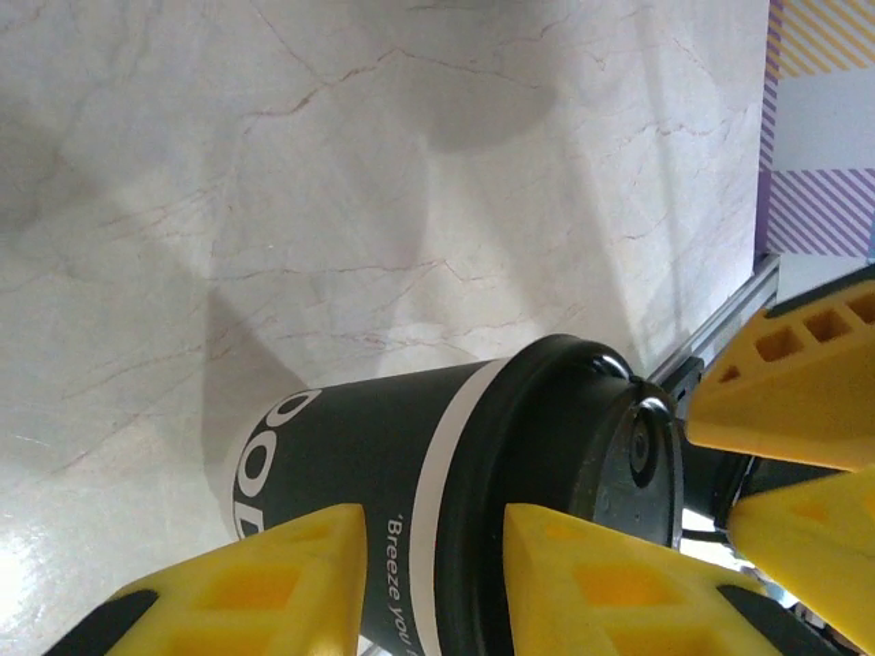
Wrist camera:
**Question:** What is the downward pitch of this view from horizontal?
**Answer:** 45°

